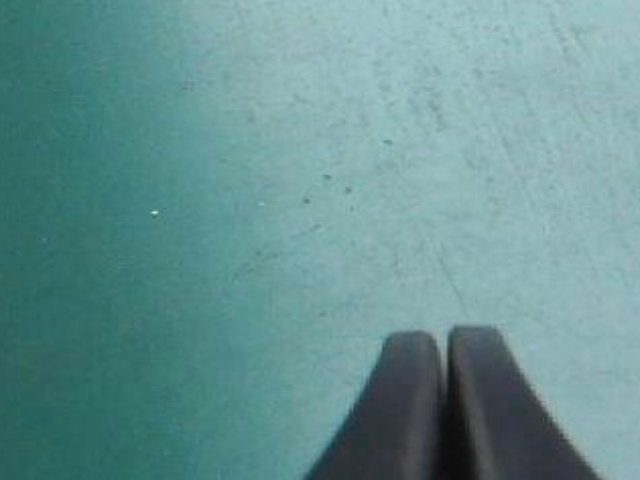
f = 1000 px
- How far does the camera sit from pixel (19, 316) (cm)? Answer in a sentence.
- In this image, the depth of pixel (19, 316) is roughly 38.0 cm.
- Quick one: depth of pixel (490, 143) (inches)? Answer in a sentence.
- The depth of pixel (490, 143) is 15.9 in.
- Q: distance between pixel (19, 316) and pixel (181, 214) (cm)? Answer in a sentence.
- The distance from pixel (19, 316) to pixel (181, 214) is 6.7 cm.
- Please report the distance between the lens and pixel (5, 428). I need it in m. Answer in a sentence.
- The depth of pixel (5, 428) is 0.358 m.
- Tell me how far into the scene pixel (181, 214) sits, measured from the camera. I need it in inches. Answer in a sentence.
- From where the picture was taken, pixel (181, 214) is about 15.7 in away.
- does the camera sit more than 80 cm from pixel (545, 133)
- No
